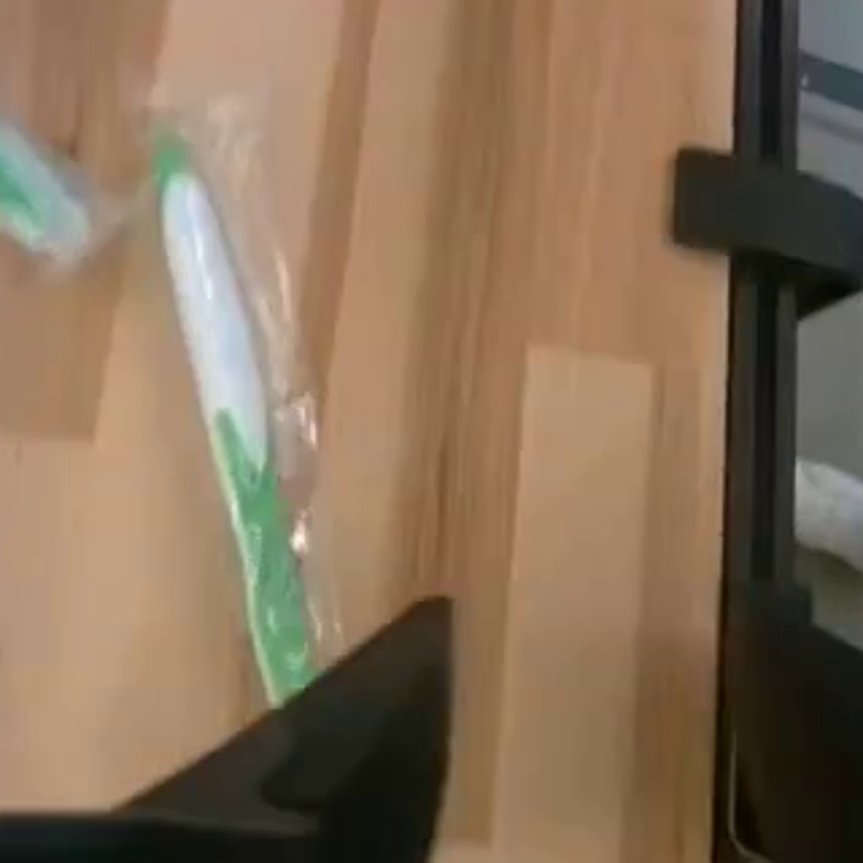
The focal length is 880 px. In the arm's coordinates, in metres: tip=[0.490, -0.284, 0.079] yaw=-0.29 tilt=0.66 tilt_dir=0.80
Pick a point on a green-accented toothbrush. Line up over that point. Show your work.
Green-accented toothbrush: pixel (9, 176)
Where the gripper would land: (439, 643)
Offset right in the image ≈ -0.091 m
Offset up in the image ≈ 0.090 m
Image right, in the arm's axes = (cos(yaw), sin(yaw)) = (cos(-0.29), sin(-0.29)) = (0.958, -0.286)
Image up, in the arm's axes = (-sin(yaw), cos(yaw)) = (0.286, 0.958)
Move = offset right × image right + offset up × image up = -0.091 × (0.958, -0.286) + 0.090 × (0.286, 0.958) = (-0.061, 0.112) m
Goal = tip + move = (0.490, -0.284) + (-0.061, 0.112) = (0.429, -0.172) m
Distance to move = √((-0.061)² + 0.112²) = 0.128 m
Already lined up (within 0.02 m)? 0.128 ≥ 0.02, so no
